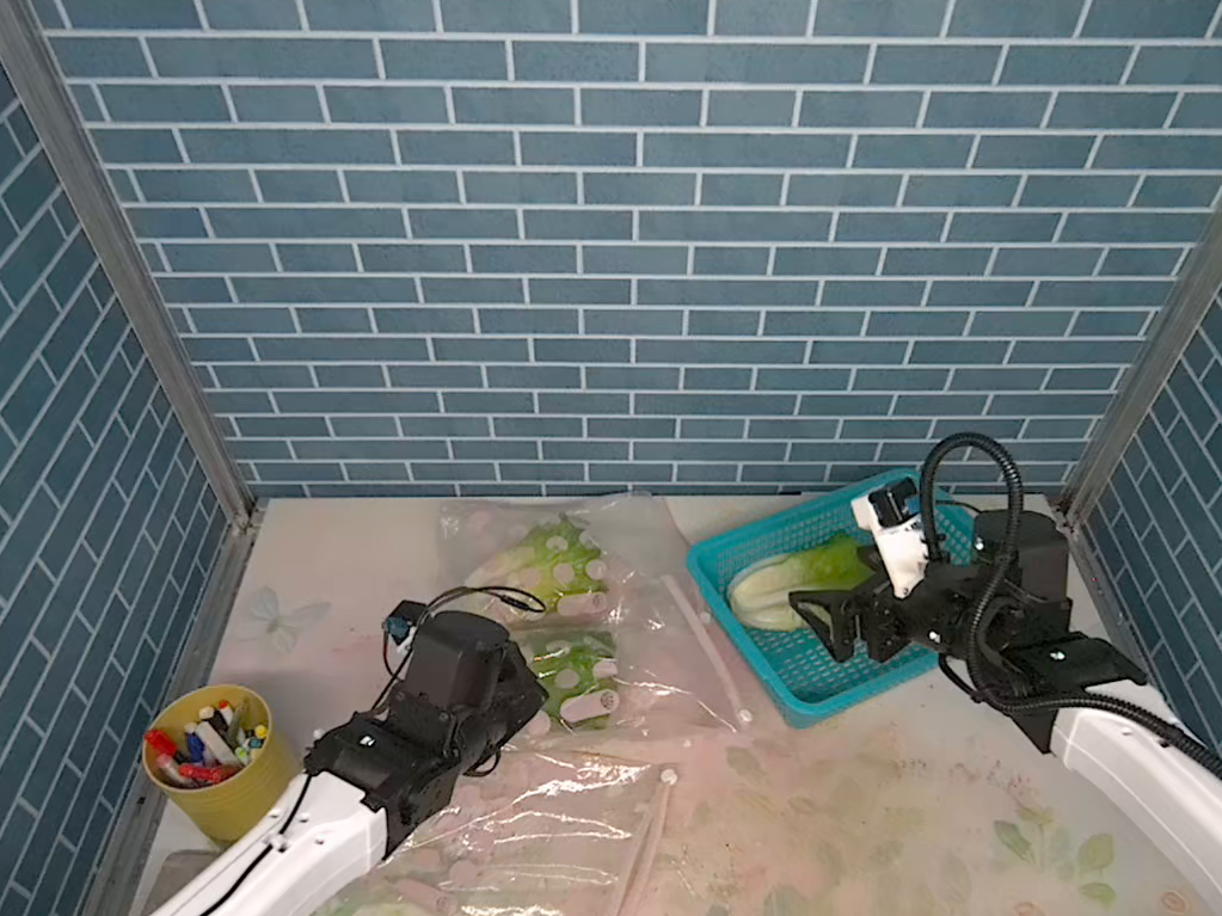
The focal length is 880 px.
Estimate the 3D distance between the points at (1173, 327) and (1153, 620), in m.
0.358
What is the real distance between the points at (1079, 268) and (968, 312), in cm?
12.4
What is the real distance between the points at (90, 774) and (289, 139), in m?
0.690
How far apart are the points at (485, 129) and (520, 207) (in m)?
0.086
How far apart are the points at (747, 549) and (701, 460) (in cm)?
19.8
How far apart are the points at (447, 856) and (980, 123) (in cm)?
91.8
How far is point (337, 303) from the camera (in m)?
1.032
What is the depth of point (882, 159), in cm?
90.4
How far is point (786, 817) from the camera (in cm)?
94.2
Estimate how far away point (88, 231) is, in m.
0.928
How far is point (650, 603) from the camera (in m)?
1.068
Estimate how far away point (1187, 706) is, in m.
1.041
